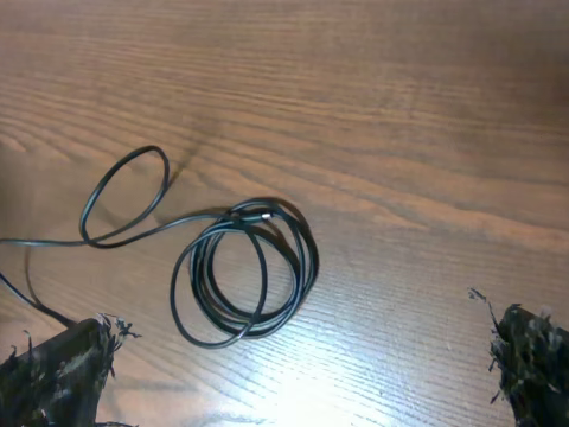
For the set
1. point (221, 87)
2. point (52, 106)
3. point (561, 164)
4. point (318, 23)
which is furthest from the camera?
point (52, 106)

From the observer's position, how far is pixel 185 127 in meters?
0.373

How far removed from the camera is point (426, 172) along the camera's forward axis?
291 millimetres

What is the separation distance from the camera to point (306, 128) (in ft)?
1.078

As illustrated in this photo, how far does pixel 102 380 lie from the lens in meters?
0.096

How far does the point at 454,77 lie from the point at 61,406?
309 millimetres

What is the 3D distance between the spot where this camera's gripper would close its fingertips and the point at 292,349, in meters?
0.236

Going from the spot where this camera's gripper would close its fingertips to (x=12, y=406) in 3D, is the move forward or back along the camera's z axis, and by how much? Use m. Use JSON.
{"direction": "back", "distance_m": 0.028}

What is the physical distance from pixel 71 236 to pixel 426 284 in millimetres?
357

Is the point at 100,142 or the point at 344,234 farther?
the point at 100,142

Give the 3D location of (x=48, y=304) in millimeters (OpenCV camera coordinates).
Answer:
(-254, 98, 417)

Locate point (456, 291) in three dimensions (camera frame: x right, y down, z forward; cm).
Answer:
(12.6, 5.7, 27.7)

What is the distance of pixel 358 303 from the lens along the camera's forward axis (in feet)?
0.988

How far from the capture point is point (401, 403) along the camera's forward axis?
0.284m

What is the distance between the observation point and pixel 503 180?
0.272m

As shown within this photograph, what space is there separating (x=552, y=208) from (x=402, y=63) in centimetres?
15.4

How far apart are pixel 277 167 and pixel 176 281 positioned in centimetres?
14.3

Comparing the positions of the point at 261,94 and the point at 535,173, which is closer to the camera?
the point at 535,173

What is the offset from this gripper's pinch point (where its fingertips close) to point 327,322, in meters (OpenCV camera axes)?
(0.033, 0.053, 0.214)

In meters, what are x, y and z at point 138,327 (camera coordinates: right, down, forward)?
(-0.141, 0.110, 0.374)

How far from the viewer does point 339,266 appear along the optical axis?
309 millimetres

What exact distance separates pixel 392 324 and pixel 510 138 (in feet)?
0.530

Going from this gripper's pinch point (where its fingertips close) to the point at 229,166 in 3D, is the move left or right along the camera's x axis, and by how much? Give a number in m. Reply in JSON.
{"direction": "left", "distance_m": 0.052}

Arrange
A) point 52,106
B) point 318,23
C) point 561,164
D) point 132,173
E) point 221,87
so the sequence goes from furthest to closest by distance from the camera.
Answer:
1. point 52,106
2. point 132,173
3. point 221,87
4. point 318,23
5. point 561,164

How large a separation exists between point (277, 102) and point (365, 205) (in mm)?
121

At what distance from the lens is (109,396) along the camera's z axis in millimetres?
379

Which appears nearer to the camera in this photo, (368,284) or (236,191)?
(368,284)
